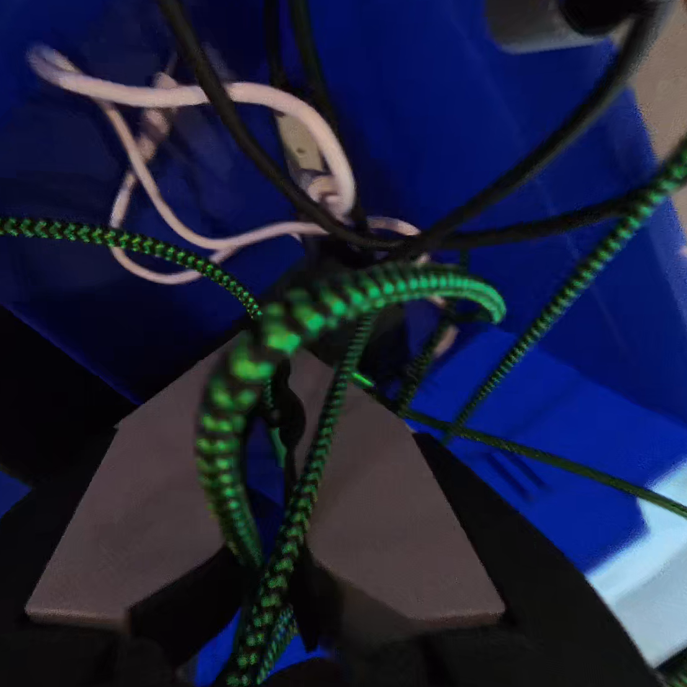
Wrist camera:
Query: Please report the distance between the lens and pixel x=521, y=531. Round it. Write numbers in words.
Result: Eight centimetres.
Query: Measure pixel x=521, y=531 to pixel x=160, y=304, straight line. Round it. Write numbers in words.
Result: Fifteen centimetres.
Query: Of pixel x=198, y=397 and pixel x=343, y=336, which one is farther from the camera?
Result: Pixel x=343, y=336.
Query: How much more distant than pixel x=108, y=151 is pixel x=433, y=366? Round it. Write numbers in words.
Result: Seven centimetres.
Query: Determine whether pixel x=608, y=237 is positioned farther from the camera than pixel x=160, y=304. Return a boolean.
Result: False
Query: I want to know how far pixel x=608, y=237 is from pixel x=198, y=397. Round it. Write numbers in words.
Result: Eight centimetres.
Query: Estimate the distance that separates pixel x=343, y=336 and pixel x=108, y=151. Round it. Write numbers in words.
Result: Ten centimetres.
